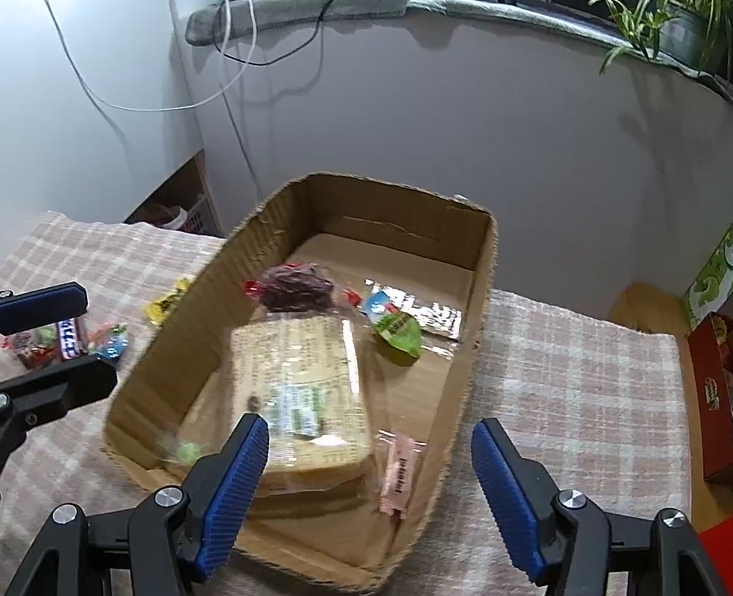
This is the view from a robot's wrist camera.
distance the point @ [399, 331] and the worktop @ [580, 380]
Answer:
14.0 cm
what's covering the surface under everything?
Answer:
a checked cloth
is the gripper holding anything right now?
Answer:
no, it doesn't look like the gripper is holding anything.
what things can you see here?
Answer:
there's an open cardboard box with wrapped snacks in it, some candies beside it, a red box, a plant, some cables and black and blue gripper fingers.
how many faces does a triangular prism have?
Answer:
five
